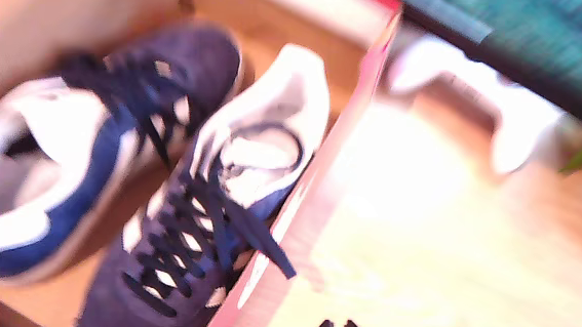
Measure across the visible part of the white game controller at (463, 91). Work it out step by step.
True size ~ 15.2 cm
Edge pixels: (407, 48), (534, 145)
Apparent size = sqrt((534 - 407)**2 + (145 - 48)**2) = 160 px
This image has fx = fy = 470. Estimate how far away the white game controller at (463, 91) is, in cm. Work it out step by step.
Depth = focal length * true size / apparent size = 470 * 15.2 / 160 = 44.6 cm
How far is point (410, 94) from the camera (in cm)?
47.8
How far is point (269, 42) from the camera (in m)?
0.425
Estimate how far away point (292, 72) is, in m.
0.332
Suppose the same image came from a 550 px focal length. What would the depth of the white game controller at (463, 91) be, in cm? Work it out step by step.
Depth = focal length * true size / apparent size = 550 * 15.2 / 160 = 52.2 cm
